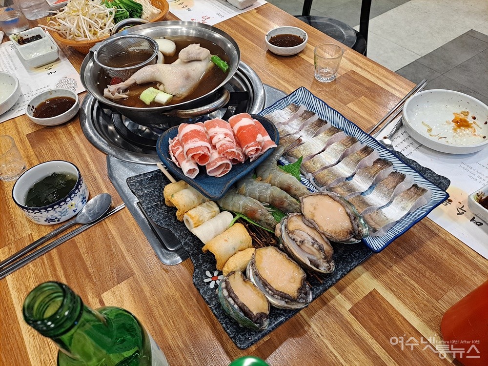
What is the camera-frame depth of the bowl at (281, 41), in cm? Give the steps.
Edge pixels: (264, 41), (307, 41)
Physical size parallel to the image plane ≈ 10.1 cm
Size in the image = 307 - 264 = 43 px
Focal length ≈ 340 px
Distance = focal length × physical size / size in the image = 340 × 10.1 / 43 = 79.9 cm
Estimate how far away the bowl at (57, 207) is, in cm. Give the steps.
Edge pixels: (11, 192), (88, 192)
Physical size parallel to the image plane ≈ 11.8 cm
Size in the image = 88 - 11 = 77 px
Distance = focal length × physical size / size in the image = 340 × 11.8 / 77 = 52.1 cm
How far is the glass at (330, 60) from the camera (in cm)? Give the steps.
Edge pixels: (328, 43), (328, 82)
Physical size parallel to the image plane ≈ 8.4 cm
Size in the image = 82 - 43 = 39 px
Distance = focal length × physical size / size in the image = 340 × 8.4 / 39 = 73.2 cm
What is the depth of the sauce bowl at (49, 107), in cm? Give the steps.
Edge pixels: (26, 113), (79, 102)
Physical size parallel to the image plane ≈ 10.7 cm
Size in the image = √((79 - 26)² + (113 - 102)²) = 54 px
Distance = focal length × physical size / size in the image = 340 × 10.7 / 54 = 67.4 cm
